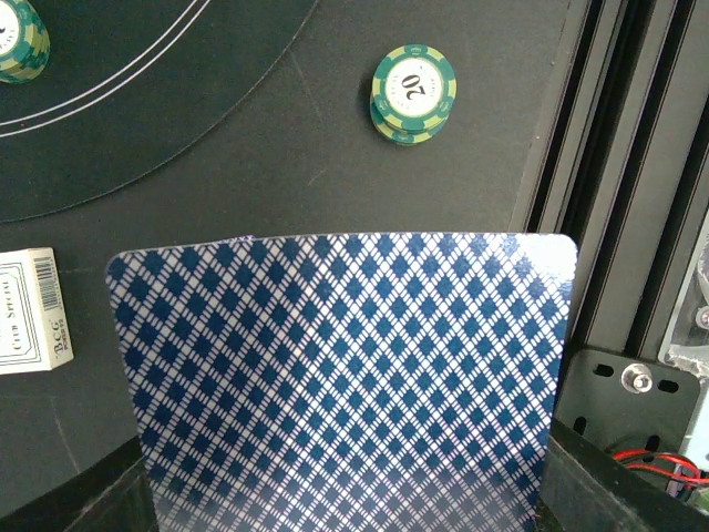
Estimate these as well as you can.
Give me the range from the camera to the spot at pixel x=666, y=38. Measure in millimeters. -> That's 216 mm.
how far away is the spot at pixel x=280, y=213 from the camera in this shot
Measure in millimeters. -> Maybe 232 mm.
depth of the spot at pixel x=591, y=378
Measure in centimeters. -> Approximately 22.6 cm.
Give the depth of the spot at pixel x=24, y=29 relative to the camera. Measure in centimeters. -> I'd say 20.8 cm.
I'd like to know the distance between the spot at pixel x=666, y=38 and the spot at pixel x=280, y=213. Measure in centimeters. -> Somewhere around 21.5 cm.
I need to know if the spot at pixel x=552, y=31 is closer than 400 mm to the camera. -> Yes
